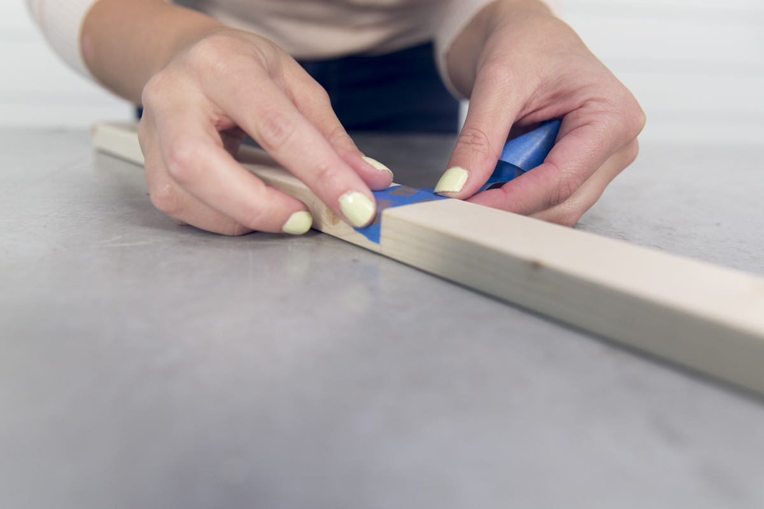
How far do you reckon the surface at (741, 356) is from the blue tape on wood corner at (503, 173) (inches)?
7.1

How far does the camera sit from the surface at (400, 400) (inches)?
8.5

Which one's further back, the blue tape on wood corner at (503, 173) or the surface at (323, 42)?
surface at (323, 42)

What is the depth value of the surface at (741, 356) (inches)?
8.8

